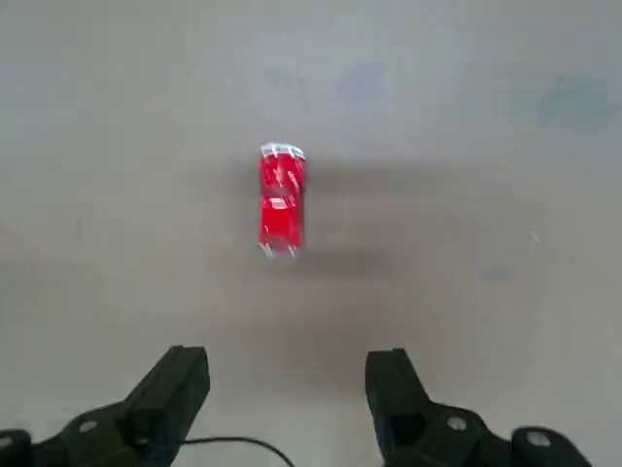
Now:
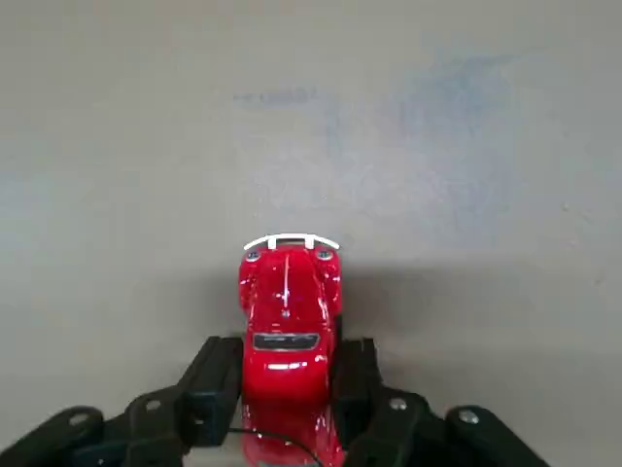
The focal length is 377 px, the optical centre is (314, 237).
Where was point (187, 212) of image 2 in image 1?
[234, 131]
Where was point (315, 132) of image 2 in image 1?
[296, 96]
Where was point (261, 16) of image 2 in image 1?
[272, 32]
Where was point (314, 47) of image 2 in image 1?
[298, 52]
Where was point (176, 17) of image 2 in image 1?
[228, 28]
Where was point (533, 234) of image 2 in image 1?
[391, 152]
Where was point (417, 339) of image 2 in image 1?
[337, 195]
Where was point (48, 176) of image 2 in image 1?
[163, 108]
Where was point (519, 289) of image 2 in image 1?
[382, 176]
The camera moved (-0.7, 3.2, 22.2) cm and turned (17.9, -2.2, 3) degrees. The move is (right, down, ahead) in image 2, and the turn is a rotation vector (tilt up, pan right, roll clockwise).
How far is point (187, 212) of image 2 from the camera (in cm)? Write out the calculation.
In image 1: (234, 131)
Lens distortion: small
Corrected for the turn = (234, 131) rotated by (-17.9, 2.2, -3) degrees = (249, 255)
Disparity in x = 249 - 187 = 62 px
Pixels from centre = 249 - 314 = -65 px
Depth = (focal length * move right - pixels from centre * move ahead) / disparity = (377 * (-0.7) - (-65) * 22.2) / 62 = (-263.9 - (-1443)) / 62 = 1179.1 / 62 = 19.0 cm
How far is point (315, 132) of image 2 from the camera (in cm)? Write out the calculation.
In image 1: (296, 96)
Lens distortion: small
Corrected for the turn = (296, 96) rotated by (-17.9, 2.2, -3) degrees = (307, 221)
Disparity in y = 221 - 132 = 89 px
Pixels from centre = 221 - 237 = -16 px
Depth = (focal length * move down - pixels from centre * move ahead) / disparity = (377 * 3.2 - (-16) * 22.2) / 89 = (1206.4 - (-355.2)) / 89 = 1561.6 / 89 = 17.5 cm
